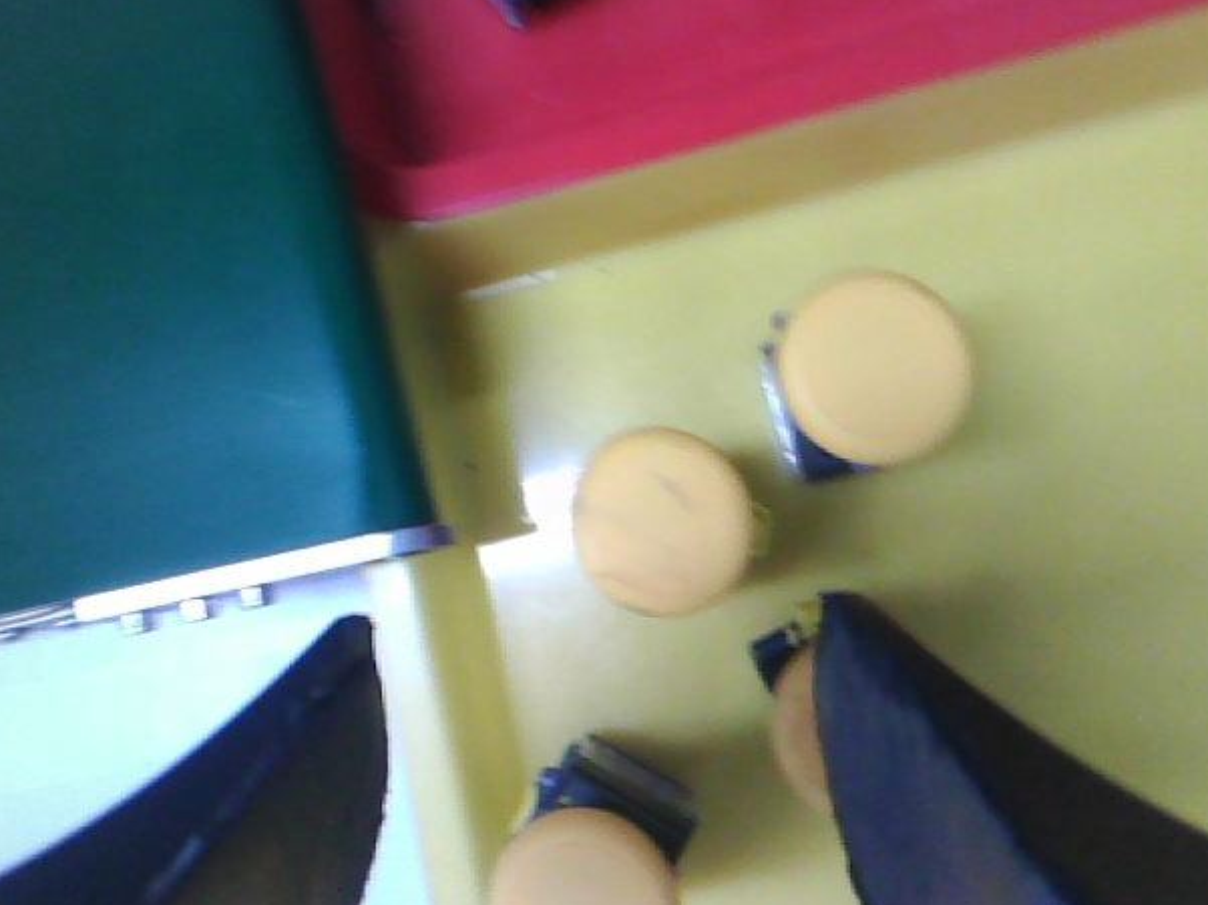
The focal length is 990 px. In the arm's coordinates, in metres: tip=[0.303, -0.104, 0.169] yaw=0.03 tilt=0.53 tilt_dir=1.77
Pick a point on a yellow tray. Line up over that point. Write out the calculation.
Yellow tray: at (1058, 192)
Where the gripper would land: (669, 622)
Error right in the image ≈ 0.109 m
Error up in the image ≈ 0.112 m
Image right, in the arm's axes = (cos(yaw), sin(yaw)) = (cos(0.03), sin(0.03)) = (1.000, 0.030)
Image up, in the arm's axes = (-sin(yaw), cos(yaw)) = (-0.030, 1.000)
Move = error right · image right + error up · image up = 0.109 · (1.000, 0.030) + 0.112 · (-0.030, 1.000) = (0.106, 0.115) m
Goal = tip + move = (0.303, -0.104) + (0.106, 0.115) = (0.409, 0.011) m
Distance to move = √(0.106² + 0.115²) = 0.156 m
Lined up before the move (within 0.02 m)? 0.156 ≥ 0.02, so no
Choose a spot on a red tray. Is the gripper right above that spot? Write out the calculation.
Red tray: at (664, 53)
Where the gripper would land: (669, 622)
Error right in the image ≈ 0.006 m
Error up in the image ≈ 0.157 m
Image right, in the arm's axes = (cos(yaw), sin(yaw)) = (cos(0.03), sin(0.03)) = (1.000, 0.030)
Image up, in the arm's axes = (-sin(yaw), cos(yaw)) = (-0.030, 1.000)
Move = error right · image right + error up · image up = 0.006 · (1.000, 0.030) + 0.157 · (-0.030, 1.000) = (0.001, 0.157) m
Goal = tip + move = (0.303, -0.104) + (0.001, 0.157) = (0.304, 0.053) m
Distance to move = √(0.001² + 0.157²) = 0.157 m
Lined up (within 0.02 m)? 0.157 ≥ 0.02, so no
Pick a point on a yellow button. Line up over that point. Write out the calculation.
Yellow button: at (873, 352)
Where the gripper would land: (669, 622)
Error right in the image ≈ 0.047 m
Error up in the image ≈ 0.056 m
Image right, in the arm's axes = (cos(yaw), sin(yaw)) = (cos(0.03), sin(0.03)) = (1.000, 0.030)
Image up, in the arm's axes = (-sin(yaw), cos(yaw)) = (-0.030, 1.000)
Move = error right · image right + error up · image up = 0.047 · (1.000, 0.030) + 0.056 · (-0.030, 1.000) = (0.045, 0.057) m
Goal = tip + move = (0.303, -0.104) + (0.045, 0.057) = (0.348, -0.047) m
Distance to move = √(0.045² + 0.057²) = 0.073 m
Lined up before the move (within 0.02 m)? 0.073 ≥ 0.02, so no
